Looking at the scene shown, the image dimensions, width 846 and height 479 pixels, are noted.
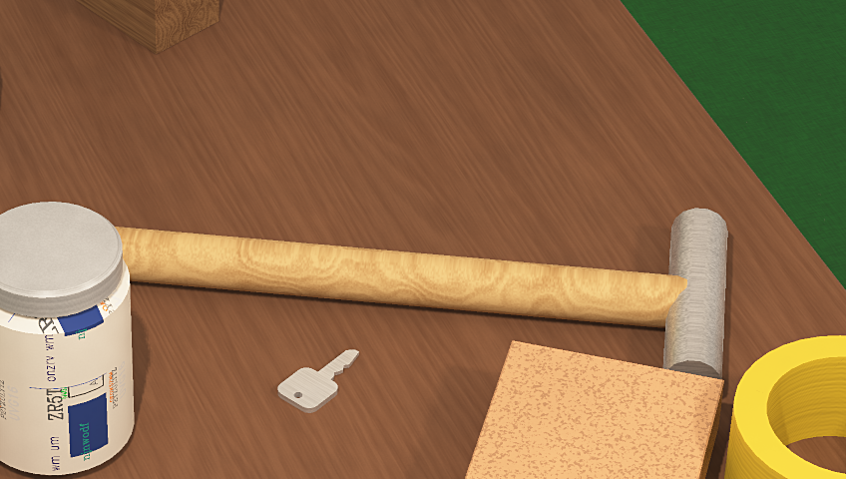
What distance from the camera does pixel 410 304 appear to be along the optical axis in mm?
1541

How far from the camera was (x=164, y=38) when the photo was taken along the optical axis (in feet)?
5.550

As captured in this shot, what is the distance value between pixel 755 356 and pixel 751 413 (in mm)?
104

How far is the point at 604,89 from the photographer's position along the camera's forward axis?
168.4 centimetres

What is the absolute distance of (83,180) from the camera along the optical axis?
1613 mm

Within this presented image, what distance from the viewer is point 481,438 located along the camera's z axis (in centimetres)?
143.6

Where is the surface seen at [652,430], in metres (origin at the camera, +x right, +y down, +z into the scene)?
(0.101, 0.084, 1.444)

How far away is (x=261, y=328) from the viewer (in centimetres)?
153.3

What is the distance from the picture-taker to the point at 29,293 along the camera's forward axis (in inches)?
54.43

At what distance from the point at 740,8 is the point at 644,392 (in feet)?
6.135

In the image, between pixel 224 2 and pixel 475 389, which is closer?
pixel 475 389

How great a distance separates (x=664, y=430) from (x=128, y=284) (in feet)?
0.799

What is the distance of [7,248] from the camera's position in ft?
4.603

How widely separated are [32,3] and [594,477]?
0.472m

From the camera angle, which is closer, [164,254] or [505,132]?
[164,254]

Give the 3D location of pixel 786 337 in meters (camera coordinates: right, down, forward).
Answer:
(0.170, 0.046, 1.540)

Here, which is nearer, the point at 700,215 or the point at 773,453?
the point at 773,453
